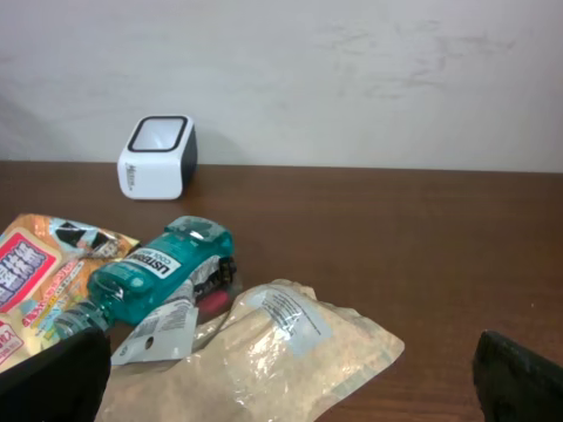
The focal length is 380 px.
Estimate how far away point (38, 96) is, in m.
0.63
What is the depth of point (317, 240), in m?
0.44
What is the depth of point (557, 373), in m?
0.07
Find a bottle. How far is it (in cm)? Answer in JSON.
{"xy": [133, 283], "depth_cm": 32.4}
